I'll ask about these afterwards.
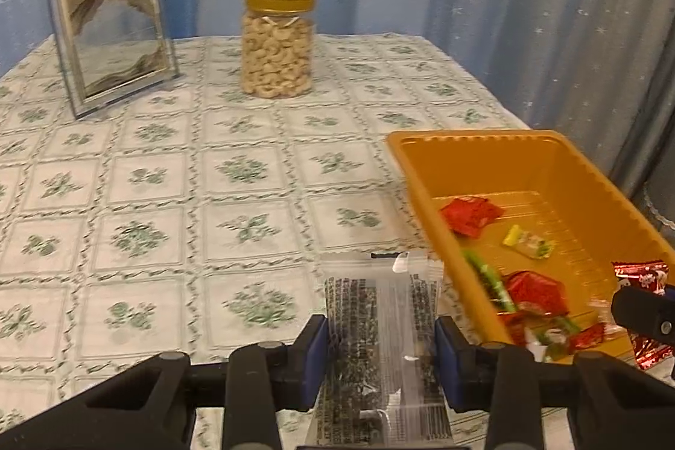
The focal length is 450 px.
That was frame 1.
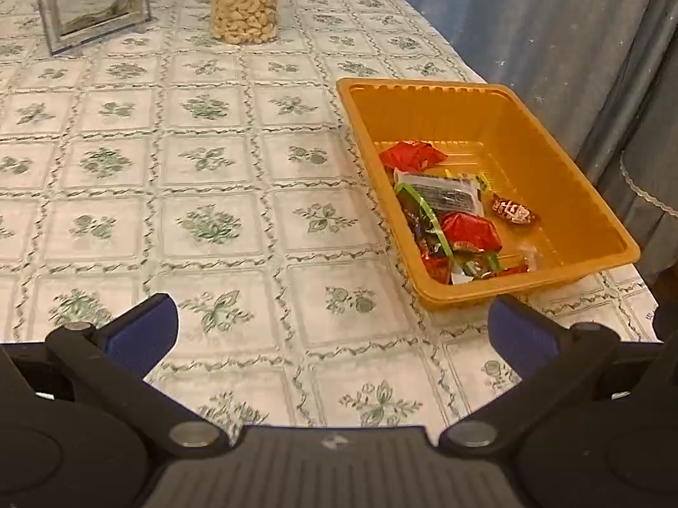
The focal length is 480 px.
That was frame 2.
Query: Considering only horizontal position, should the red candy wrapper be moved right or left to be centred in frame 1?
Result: left
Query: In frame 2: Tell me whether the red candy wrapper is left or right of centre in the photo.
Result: right
